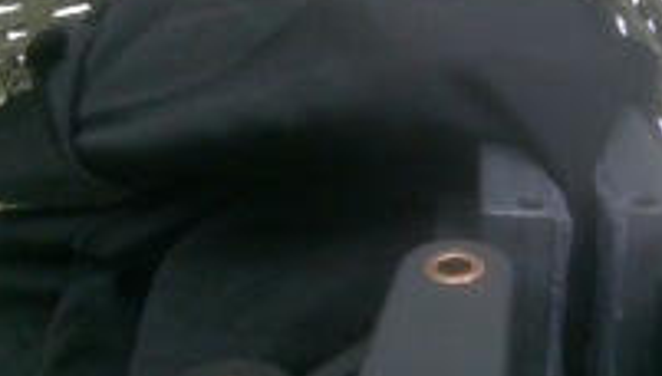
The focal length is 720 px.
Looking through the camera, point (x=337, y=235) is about 14 cm away.
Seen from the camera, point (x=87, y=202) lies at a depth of 18 cm.
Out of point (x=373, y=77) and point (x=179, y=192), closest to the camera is point (x=373, y=77).
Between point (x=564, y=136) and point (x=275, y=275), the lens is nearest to point (x=564, y=136).
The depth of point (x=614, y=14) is 18 cm.
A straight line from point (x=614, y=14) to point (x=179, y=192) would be 12 cm long.
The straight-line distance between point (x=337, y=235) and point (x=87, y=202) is 7 cm.
